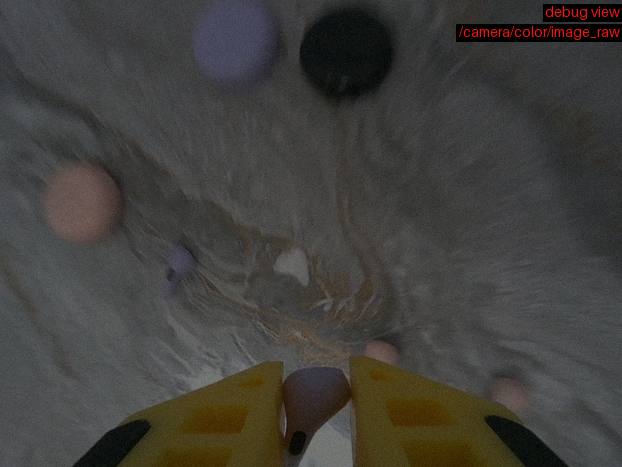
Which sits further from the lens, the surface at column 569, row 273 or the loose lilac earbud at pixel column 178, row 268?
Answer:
The loose lilac earbud at pixel column 178, row 268
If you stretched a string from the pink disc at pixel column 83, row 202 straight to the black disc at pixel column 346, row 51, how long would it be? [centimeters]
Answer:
About 17.3 cm
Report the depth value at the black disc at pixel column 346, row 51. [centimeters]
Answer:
About 18.7 cm
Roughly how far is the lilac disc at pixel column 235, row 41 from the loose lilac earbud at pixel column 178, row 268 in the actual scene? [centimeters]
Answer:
About 12.8 cm
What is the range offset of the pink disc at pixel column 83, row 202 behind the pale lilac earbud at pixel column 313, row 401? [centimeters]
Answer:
About 14.2 cm
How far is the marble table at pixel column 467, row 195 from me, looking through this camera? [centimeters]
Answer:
About 18.7 cm
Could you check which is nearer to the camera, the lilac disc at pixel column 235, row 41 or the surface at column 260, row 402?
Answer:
The surface at column 260, row 402
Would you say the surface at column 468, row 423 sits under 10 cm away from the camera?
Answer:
Yes
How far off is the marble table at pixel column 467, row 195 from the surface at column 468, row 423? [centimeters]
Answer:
About 14.5 cm
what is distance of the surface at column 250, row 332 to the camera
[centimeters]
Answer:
About 21.2 cm
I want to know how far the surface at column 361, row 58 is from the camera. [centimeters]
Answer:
About 18.5 cm
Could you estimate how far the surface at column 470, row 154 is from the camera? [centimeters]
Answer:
About 18.8 cm
